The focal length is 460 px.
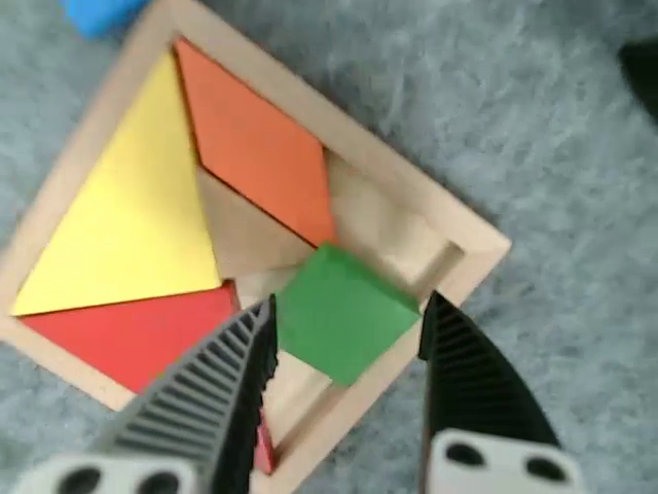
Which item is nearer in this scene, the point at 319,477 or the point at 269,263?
the point at 269,263

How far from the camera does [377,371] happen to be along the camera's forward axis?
153mm

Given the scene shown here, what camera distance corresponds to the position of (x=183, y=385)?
93 mm

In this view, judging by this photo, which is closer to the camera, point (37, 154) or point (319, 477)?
point (37, 154)

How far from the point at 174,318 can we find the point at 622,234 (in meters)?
0.137

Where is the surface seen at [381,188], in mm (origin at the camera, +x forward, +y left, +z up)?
(136, -17, 18)

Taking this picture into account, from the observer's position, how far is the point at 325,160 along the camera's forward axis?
13.5 cm

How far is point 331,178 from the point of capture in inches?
5.36

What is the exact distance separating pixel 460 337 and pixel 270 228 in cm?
6.1

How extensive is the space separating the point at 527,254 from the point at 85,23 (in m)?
0.141

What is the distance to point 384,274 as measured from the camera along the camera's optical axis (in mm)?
144

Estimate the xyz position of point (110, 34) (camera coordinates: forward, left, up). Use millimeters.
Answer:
(130, 60, 60)

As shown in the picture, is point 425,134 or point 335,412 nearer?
point 425,134

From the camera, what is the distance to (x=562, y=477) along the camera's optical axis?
0.071m

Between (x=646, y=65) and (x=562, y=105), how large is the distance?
0.070ft

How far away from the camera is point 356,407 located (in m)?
0.157

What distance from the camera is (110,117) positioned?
0.128 m

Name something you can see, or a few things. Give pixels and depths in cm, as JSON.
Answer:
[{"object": "green square", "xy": [344, 310], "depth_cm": 14.1}, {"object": "red triangle", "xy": [135, 333], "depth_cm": 14.6}, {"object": "orange parallelogram", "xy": [258, 144], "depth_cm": 13.0}, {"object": "square wooden tray", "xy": [468, 258], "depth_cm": 13.9}, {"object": "yellow triangle", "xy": [124, 216], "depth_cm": 13.6}]
